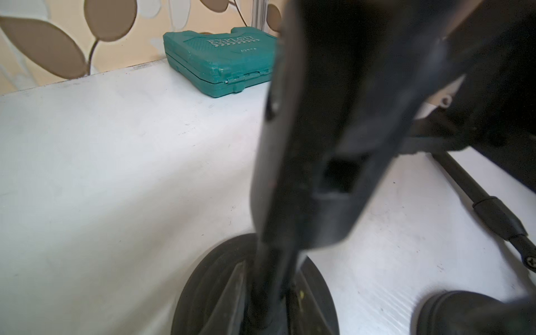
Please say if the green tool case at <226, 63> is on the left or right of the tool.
It's left for the green tool case at <226, 63>.
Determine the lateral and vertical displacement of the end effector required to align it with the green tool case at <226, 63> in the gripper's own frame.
Move the gripper 69 millimeters left and 93 millimeters up.
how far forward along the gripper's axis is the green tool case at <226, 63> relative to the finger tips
Around 290 millimeters forward.
